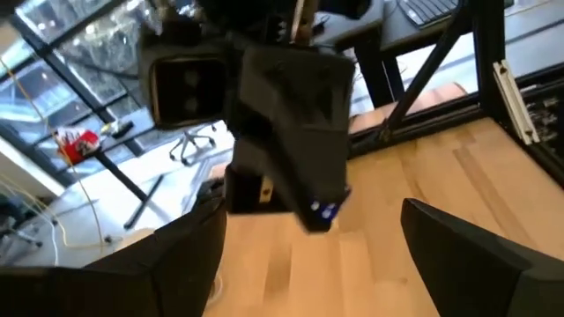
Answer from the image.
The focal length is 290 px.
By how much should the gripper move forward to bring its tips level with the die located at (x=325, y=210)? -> Roughly 1.1 in
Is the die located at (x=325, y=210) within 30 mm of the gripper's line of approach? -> Yes
